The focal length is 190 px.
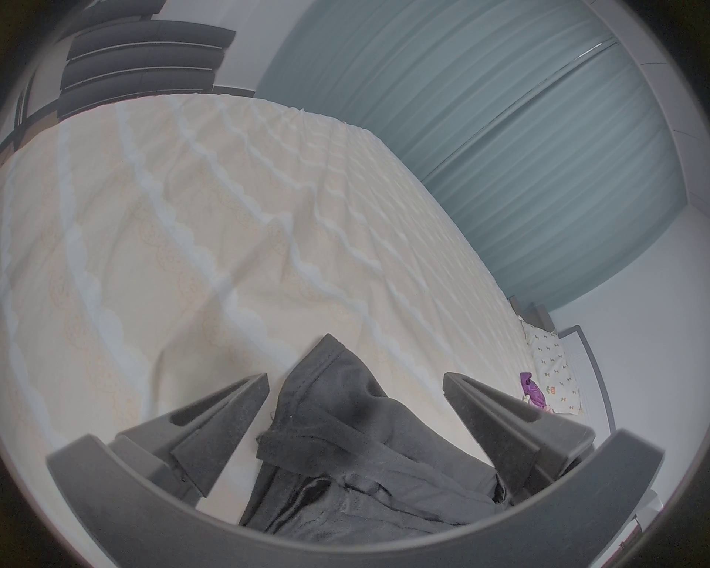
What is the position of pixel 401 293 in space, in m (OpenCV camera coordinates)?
(0.063, 0.013, 0.257)

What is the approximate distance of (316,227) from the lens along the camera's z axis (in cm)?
21.4

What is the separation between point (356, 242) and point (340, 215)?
1.86 inches

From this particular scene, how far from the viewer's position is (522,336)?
963mm

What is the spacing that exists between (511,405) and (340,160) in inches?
18.15

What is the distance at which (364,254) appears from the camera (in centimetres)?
24.6

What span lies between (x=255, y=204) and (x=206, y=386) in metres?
0.168

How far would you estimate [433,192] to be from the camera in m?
1.231

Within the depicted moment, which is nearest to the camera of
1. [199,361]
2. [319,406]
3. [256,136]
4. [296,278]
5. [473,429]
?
[473,429]

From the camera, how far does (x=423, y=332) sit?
0.812 ft

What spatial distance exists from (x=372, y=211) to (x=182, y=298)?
0.313 m

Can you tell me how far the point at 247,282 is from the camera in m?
0.133

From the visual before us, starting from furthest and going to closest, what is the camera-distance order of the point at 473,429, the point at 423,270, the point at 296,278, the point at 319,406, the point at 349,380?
the point at 423,270 > the point at 296,278 > the point at 349,380 > the point at 319,406 > the point at 473,429

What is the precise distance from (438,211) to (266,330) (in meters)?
0.903

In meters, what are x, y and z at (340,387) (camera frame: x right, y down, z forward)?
(-0.011, 0.074, 0.127)

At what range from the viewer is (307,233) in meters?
0.201

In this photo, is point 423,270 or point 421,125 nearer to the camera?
point 423,270

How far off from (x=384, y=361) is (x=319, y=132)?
0.495 meters

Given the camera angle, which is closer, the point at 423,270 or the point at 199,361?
the point at 199,361

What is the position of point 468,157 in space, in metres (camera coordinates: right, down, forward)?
(0.754, -0.839, 1.015)

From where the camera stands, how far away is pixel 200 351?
9.1 centimetres

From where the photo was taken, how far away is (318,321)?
0.156 meters

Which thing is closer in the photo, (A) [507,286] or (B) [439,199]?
(B) [439,199]
